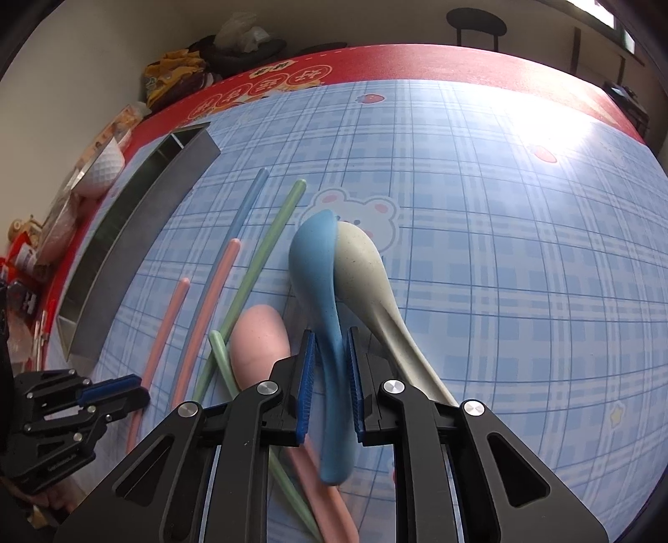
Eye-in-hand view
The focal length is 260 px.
What's the as-the-crow-flies distance from the beige spoon at x=368, y=275 to the blue plaid cloth at x=501, y=250 (mm)?
Answer: 84 mm
how far away is the blue spoon at x=315, y=267 from the camera in this shot
Measure in mm.
Answer: 120 mm
What depth would a depth sensor at the camera report for the pink spoon at x=259, y=338 (mm)?
Answer: 123 mm
What depth does the camera see the beige spoon at x=368, y=275 at (mm)?
Answer: 117 mm
Kindly provide the distance between the pink spoon at x=259, y=338 and the blue spoon at x=315, y=267. Measure in mm.
Answer: 45 mm
Depth of the point at x=379, y=168 from the viewer (mm)?
Answer: 175 mm
For this image, determine the depth of the point at x=184, y=120. Measure in mm.
Answer: 371 mm
